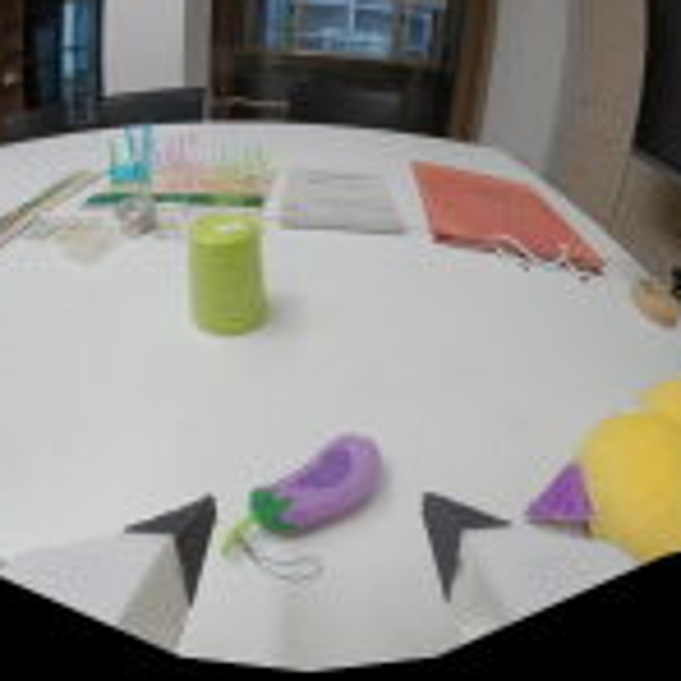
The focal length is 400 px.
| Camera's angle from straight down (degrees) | 49 |
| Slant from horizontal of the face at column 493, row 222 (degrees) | 2 |
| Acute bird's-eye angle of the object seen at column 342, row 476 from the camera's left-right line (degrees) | 35 |
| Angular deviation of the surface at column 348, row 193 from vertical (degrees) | 89 |
